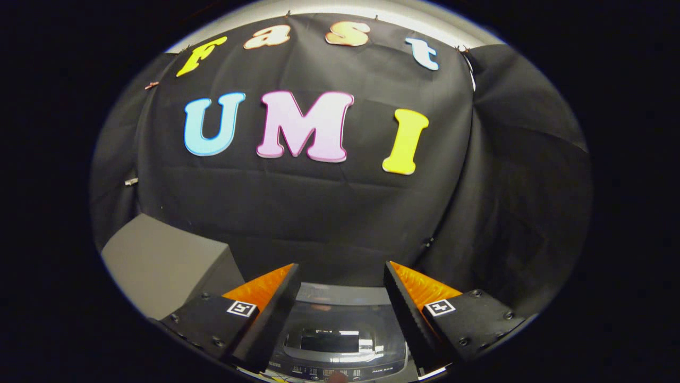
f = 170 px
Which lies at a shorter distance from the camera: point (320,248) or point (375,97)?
point (375,97)
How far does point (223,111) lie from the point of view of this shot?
49.9cm
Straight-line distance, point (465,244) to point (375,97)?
86.2cm
